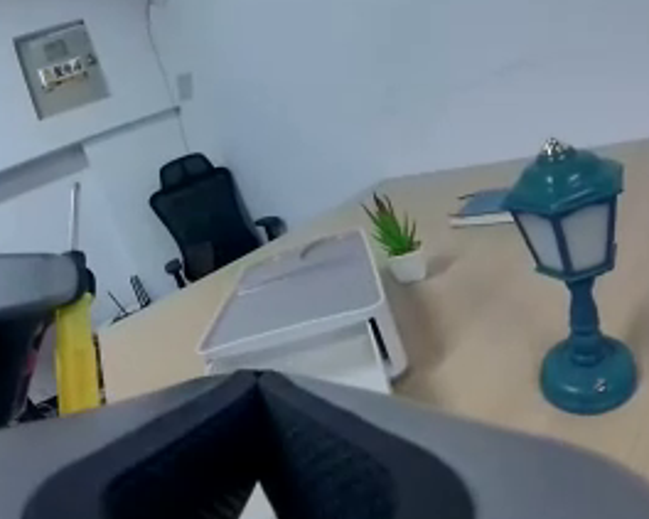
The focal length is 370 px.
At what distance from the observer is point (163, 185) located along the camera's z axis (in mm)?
1940

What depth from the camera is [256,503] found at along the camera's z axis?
10.08 inches

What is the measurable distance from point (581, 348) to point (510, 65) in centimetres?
75.8

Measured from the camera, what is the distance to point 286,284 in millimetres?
472

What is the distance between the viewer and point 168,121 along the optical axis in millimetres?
2071

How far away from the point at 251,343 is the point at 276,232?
1.712 m

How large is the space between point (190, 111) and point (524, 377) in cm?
227.7

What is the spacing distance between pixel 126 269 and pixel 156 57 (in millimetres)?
1366

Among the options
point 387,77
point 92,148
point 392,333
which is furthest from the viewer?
point 92,148

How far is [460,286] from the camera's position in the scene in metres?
0.481

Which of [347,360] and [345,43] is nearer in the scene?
[347,360]

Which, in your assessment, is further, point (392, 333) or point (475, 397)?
point (392, 333)

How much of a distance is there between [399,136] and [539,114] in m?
0.443

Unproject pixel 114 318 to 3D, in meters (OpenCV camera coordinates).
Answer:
(-1.227, 0.389, 1.993)

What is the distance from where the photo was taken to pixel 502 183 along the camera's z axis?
30.34 inches

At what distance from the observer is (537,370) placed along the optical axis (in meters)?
0.309

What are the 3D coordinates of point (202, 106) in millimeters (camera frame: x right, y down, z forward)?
(-723, -915, 2018)

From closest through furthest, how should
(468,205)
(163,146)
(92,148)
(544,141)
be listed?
(468,205) < (544,141) < (92,148) < (163,146)

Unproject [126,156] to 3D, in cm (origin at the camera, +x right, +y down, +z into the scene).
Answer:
(-118.2, -60.0, 195.1)

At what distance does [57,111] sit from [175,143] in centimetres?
75.3

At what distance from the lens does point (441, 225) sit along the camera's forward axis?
2.276 feet

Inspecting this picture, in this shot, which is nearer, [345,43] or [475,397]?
[475,397]

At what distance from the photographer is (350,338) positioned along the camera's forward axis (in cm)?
37.1
